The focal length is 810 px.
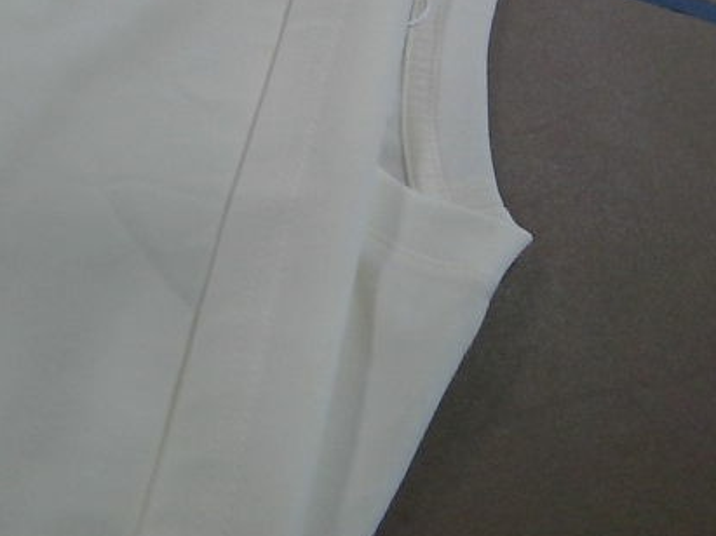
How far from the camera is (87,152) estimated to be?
230 mm

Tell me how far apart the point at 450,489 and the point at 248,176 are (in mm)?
105

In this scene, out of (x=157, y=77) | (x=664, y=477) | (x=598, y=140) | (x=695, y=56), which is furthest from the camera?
(x=695, y=56)

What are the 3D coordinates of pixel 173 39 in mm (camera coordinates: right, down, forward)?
(-60, -75, 256)

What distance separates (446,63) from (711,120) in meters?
0.095

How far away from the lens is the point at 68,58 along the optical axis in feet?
0.792

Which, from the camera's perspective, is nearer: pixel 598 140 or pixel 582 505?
pixel 582 505

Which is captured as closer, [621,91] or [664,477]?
[664,477]

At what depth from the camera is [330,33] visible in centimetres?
26.7

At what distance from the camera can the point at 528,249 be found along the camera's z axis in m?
0.250

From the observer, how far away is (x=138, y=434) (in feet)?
0.659

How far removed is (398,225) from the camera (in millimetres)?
241

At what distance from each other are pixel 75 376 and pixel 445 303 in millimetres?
102

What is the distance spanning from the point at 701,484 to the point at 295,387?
0.372 feet

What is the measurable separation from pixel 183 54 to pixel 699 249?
0.176 metres

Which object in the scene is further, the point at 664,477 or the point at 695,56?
the point at 695,56

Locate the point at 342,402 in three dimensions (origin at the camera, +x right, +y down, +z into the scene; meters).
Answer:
(-0.004, 0.035, 0.216)

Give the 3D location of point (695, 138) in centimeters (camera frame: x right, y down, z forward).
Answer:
(11.5, -4.5, 28.1)

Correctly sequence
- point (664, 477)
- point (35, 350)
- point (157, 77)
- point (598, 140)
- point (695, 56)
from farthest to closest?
point (695, 56) > point (598, 140) > point (157, 77) > point (664, 477) > point (35, 350)

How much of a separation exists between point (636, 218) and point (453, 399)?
0.292 ft

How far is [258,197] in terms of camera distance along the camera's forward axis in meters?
0.236

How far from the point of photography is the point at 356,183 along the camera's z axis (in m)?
0.244

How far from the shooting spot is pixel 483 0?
0.288 metres
